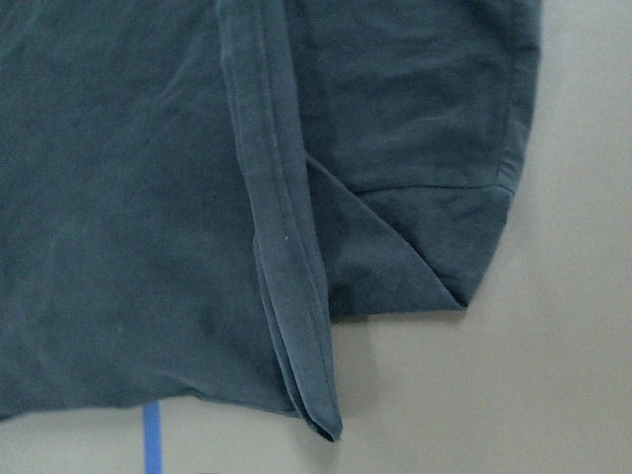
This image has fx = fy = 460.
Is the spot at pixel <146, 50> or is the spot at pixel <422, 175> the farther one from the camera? The spot at pixel <146, 50>
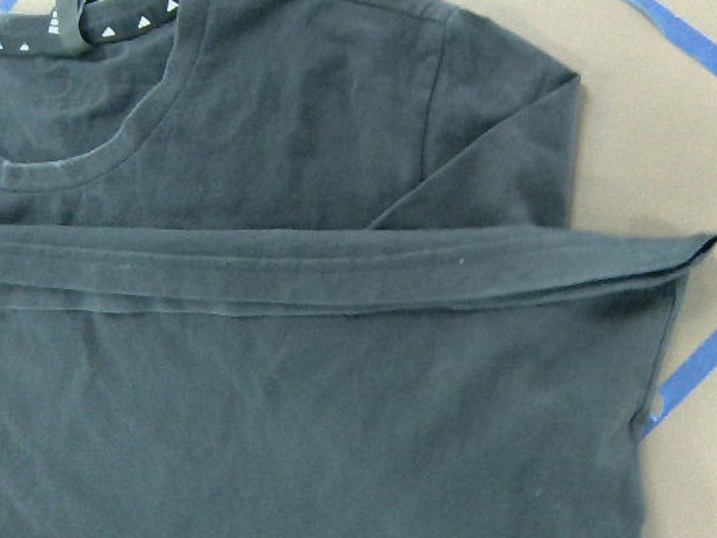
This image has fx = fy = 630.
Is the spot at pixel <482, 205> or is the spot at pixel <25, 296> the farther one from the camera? The spot at pixel <25, 296>
